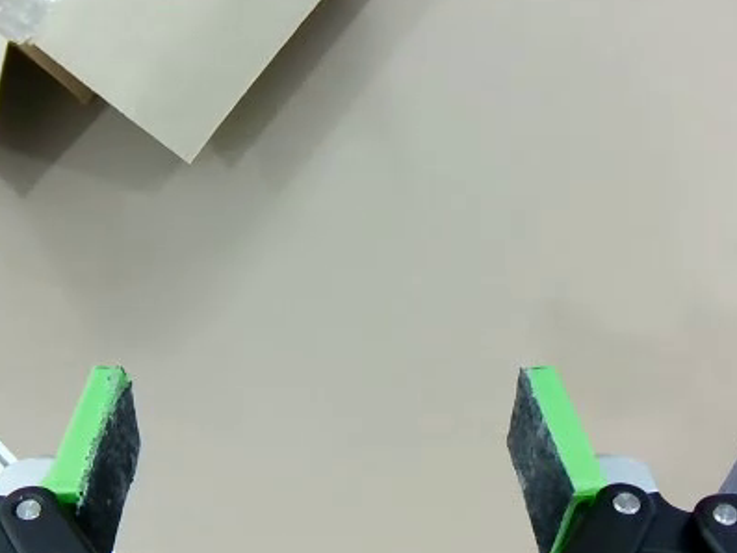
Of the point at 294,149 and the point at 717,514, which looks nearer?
the point at 717,514

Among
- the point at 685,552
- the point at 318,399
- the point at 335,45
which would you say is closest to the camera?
the point at 685,552

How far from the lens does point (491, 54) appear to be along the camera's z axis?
0.433 metres

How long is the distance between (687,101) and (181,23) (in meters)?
0.336

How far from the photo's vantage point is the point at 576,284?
404mm

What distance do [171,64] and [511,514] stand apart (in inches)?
13.19

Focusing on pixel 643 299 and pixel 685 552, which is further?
pixel 643 299

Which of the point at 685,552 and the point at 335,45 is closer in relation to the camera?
the point at 685,552

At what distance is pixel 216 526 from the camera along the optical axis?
400 mm

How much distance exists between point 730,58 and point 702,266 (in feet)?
0.514

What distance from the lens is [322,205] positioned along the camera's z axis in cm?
42.7

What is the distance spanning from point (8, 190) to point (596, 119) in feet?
1.399

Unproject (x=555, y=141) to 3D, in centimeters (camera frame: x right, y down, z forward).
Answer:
(12.3, -8.6, 42.0)

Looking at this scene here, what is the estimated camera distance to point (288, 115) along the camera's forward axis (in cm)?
43.9

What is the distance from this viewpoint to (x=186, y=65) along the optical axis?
36.5 centimetres

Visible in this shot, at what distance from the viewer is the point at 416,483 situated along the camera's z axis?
394 mm

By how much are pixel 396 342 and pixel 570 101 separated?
0.643ft

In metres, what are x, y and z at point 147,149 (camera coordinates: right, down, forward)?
(-0.154, -0.088, 0.446)

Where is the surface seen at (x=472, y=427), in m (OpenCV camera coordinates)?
(0.063, 0.092, 0.396)

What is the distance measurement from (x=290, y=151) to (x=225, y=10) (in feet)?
0.346

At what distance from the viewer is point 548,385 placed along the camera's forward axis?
127mm

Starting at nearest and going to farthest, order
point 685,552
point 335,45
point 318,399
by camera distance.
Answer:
point 685,552, point 318,399, point 335,45

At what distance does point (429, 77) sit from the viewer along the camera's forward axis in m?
0.435
